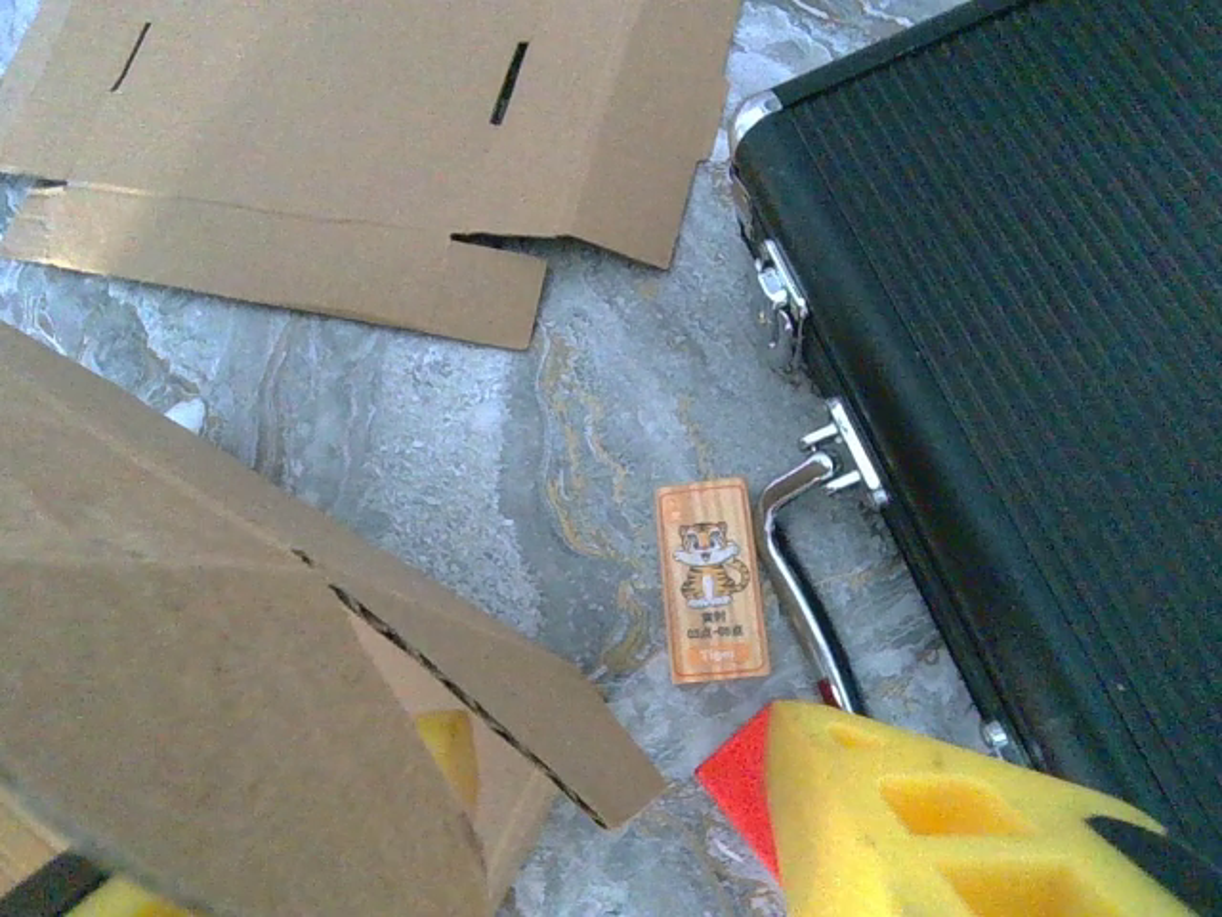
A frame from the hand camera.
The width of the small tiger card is 29 millimetres.
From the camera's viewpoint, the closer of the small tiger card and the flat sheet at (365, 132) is the small tiger card.
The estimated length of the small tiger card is 59 millimetres.
